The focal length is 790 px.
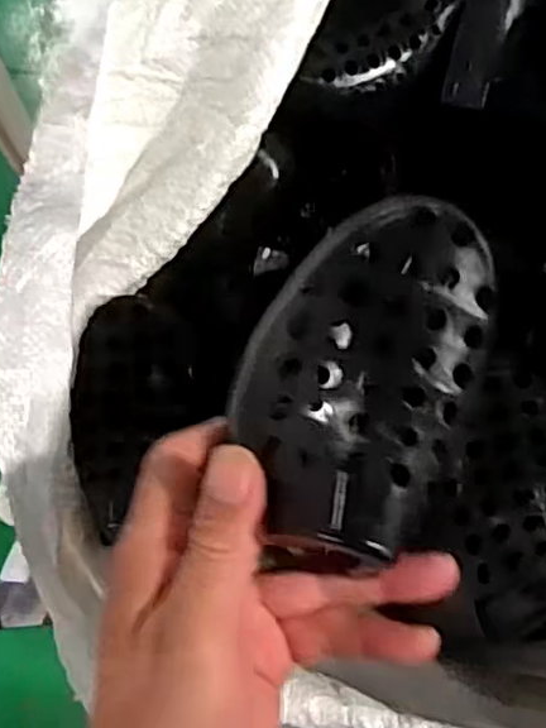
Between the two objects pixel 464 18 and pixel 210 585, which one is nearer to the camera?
pixel 210 585

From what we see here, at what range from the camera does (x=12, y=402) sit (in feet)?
1.176

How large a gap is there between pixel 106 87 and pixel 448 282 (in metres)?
0.271

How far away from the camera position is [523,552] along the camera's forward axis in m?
0.335

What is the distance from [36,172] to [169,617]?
19.2cm

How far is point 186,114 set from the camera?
44.8 centimetres

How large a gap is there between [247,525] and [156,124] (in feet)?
0.957

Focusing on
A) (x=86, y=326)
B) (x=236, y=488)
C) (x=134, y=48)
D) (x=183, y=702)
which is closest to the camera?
(x=183, y=702)

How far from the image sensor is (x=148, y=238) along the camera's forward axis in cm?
41.3

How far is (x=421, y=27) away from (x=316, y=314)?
11.21 inches

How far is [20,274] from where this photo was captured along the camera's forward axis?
0.349 metres

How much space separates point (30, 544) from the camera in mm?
356

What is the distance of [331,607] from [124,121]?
0.304 meters

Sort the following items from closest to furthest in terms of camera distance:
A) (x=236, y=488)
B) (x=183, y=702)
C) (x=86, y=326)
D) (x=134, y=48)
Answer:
(x=183, y=702)
(x=236, y=488)
(x=86, y=326)
(x=134, y=48)

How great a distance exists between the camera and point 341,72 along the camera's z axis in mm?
472

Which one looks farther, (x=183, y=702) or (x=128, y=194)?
(x=128, y=194)

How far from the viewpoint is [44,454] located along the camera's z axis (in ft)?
1.179

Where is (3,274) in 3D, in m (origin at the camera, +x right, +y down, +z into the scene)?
(-0.117, -0.038, 0.344)

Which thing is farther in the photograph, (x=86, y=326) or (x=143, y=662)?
(x=86, y=326)

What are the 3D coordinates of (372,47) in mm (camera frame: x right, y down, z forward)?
(58, -183, 479)

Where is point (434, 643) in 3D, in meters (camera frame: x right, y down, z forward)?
(0.056, 0.097, 0.264)

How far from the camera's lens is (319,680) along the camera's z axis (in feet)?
1.212

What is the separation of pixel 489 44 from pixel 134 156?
0.213 m
